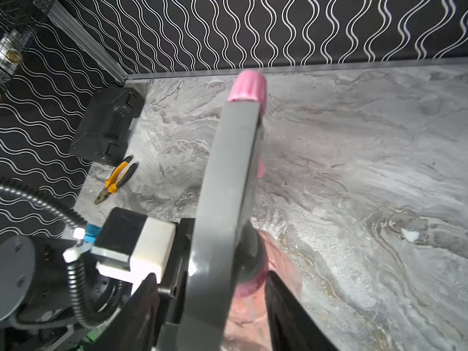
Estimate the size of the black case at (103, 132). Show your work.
Physical size ≈ 23.1 cm
Edges: (93, 161), (121, 87)
Size in pixels = √((121 - 93)² + (161 - 87)²) = 79 px
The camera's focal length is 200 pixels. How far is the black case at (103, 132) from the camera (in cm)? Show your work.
Distance from the camera = focal length · physical size / size in pixels = 200 · 23.1 / 79 = 58.5 cm
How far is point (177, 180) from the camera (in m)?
0.52
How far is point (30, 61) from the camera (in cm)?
54.7
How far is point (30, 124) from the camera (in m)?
0.56
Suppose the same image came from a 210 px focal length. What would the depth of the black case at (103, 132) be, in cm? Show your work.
Distance from the camera = focal length · physical size / size in pixels = 210 · 23.1 / 79 = 61.4 cm
